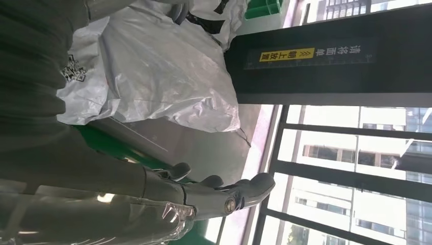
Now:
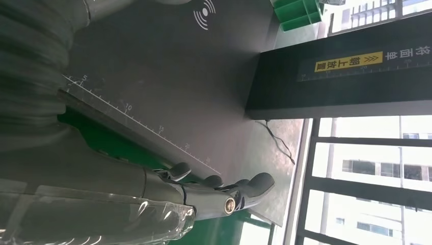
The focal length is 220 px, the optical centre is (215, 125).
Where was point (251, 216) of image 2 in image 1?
hidden
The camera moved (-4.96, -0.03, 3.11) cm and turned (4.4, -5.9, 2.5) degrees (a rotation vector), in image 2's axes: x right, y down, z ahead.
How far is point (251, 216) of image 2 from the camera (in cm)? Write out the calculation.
Match in image 1: hidden, so can't triangulate
Depth ≈ 52.5 cm
